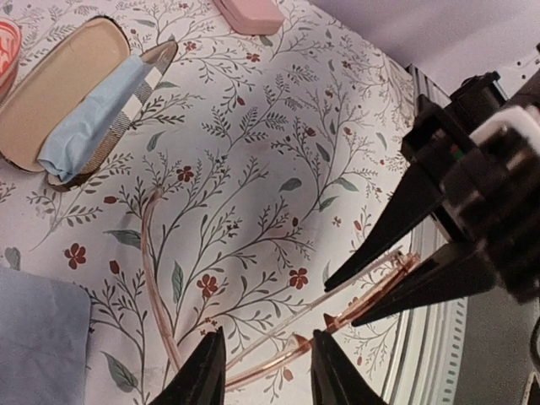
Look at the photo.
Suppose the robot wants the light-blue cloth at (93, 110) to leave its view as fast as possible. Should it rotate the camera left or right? Right
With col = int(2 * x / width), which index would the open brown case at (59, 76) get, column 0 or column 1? Column 0
